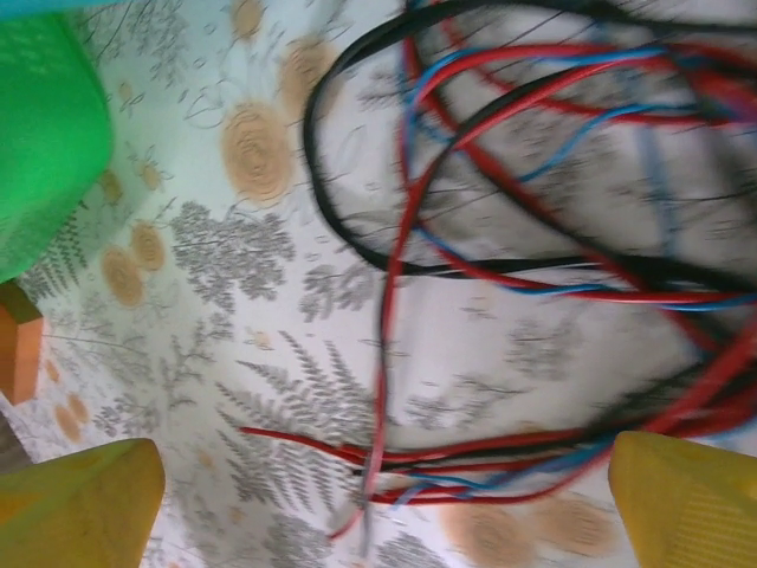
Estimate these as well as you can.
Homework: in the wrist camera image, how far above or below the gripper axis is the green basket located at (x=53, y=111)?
up: 55mm
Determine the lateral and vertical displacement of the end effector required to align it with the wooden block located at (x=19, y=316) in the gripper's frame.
left: 280mm, down: 101mm
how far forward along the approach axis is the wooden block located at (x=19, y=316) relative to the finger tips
approximately 242mm
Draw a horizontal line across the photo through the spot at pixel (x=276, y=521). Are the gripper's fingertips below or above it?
above
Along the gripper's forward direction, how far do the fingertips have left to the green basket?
approximately 153mm
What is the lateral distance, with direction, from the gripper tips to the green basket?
left: 149mm
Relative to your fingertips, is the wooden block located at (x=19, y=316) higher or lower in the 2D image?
higher
